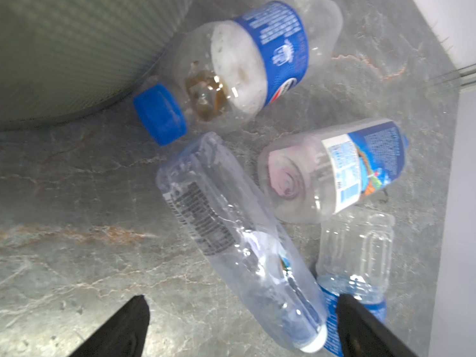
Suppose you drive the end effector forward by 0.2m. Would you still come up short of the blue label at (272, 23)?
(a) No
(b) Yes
a
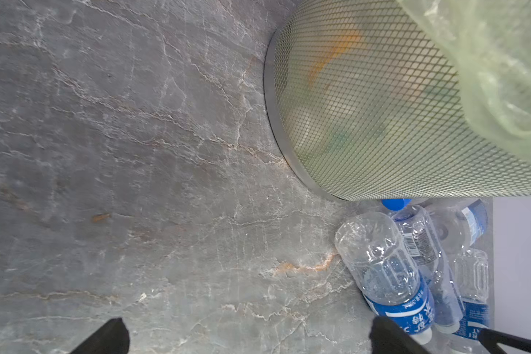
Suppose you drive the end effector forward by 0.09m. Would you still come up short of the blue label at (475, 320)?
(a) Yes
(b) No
a
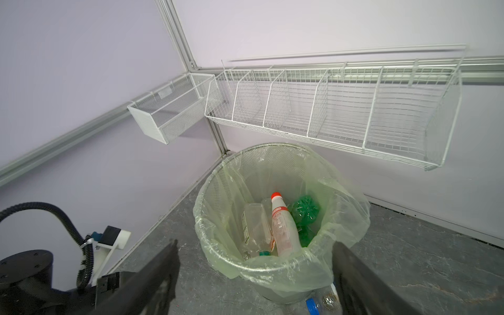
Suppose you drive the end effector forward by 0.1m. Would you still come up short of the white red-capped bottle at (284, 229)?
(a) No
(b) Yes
b
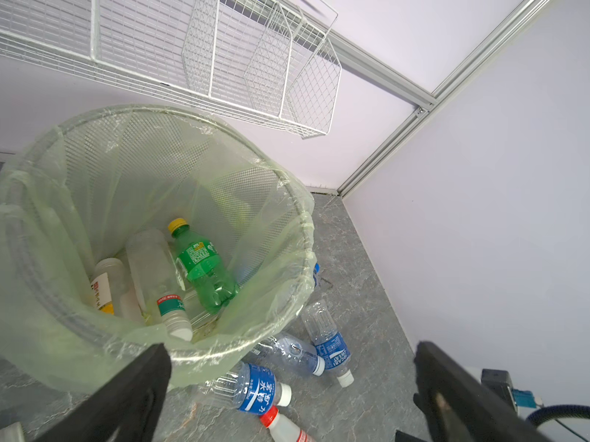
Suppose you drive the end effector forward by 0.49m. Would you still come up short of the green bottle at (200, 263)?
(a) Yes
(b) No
b
